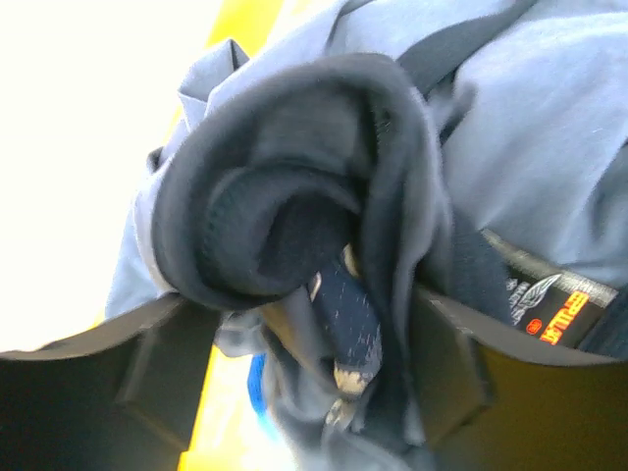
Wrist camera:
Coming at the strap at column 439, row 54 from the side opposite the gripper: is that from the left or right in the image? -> right
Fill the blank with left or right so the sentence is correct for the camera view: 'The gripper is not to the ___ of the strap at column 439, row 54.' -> right
